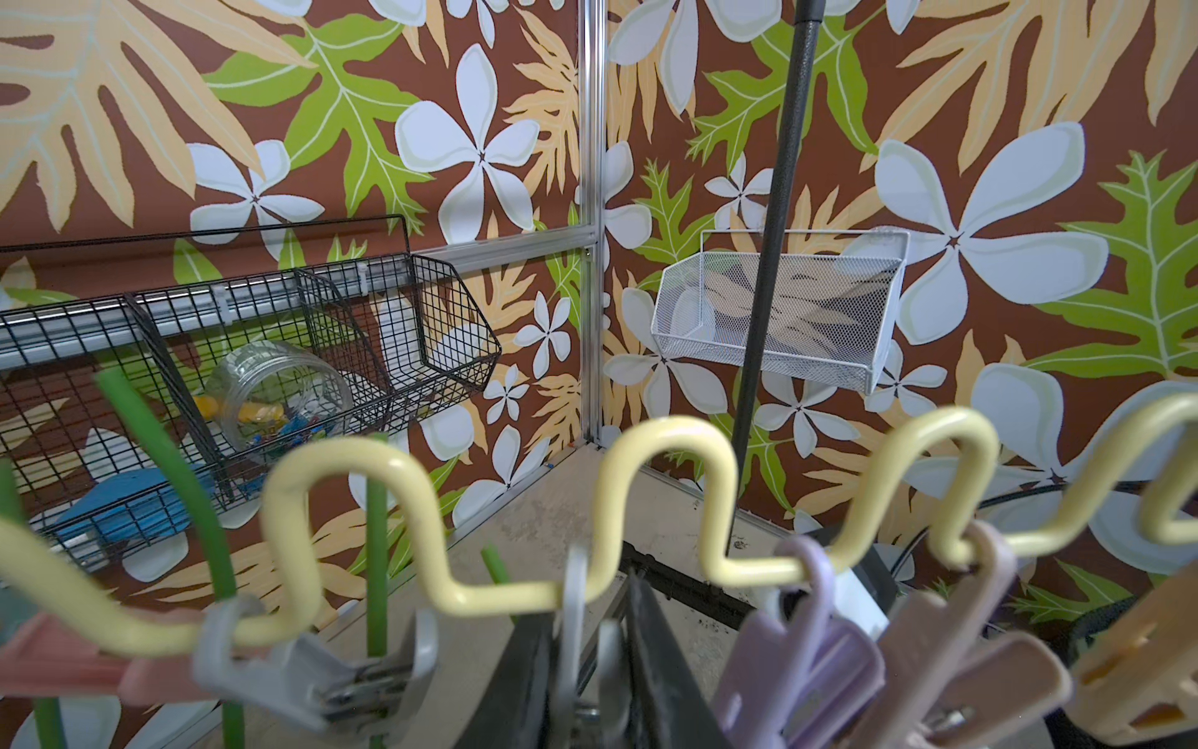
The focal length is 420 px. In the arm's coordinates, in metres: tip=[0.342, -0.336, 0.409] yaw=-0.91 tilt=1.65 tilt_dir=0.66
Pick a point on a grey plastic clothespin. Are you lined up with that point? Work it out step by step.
Grey plastic clothespin: pixel (574, 603)
Going straight down, the gripper lands at: (595, 605)
Gap right in the picture ≈ -0.005 m
Gap up in the picture ≈ -0.010 m
Picture right, in the arm's axes = (cos(yaw), sin(yaw)) = (cos(-0.91), sin(-0.91)) = (0.614, -0.790)
Picture up, in the arm's axes = (-sin(yaw), cos(yaw)) = (0.790, 0.614)
Move = gap right × picture right + gap up × picture up = -0.005 × (0.614, -0.790) + (-0.010) × (0.790, 0.614) = (-0.011, -0.002) m
Target = tip + move = (0.342, -0.336) + (-0.011, -0.002) = (0.331, -0.338) m
Length of the move = √((-0.011)² + (-0.002)²) = 0.011 m
Lined up (within 0.02 m)? 0.011 < 0.02, so yes
